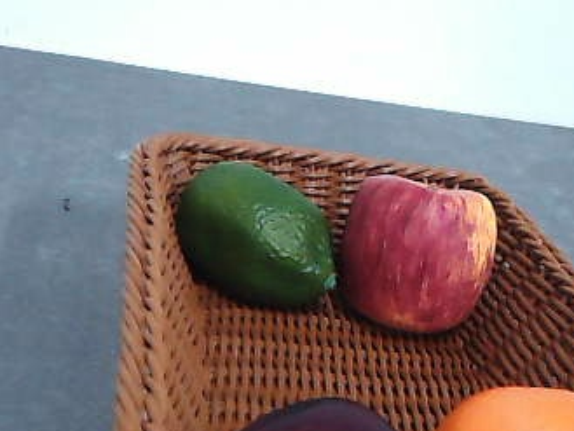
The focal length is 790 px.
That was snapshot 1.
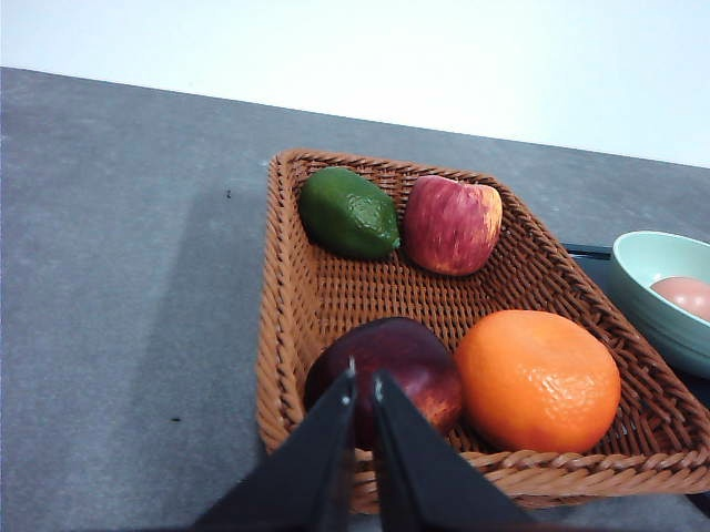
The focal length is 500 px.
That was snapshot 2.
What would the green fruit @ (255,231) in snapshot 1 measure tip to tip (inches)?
3.2 inches
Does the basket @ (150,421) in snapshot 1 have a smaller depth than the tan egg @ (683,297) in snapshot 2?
yes
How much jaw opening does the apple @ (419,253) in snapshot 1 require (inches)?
2.7 inches
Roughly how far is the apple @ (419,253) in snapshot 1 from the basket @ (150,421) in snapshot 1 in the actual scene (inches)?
6.5 inches
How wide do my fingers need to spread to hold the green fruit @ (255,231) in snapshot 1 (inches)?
2.3 inches
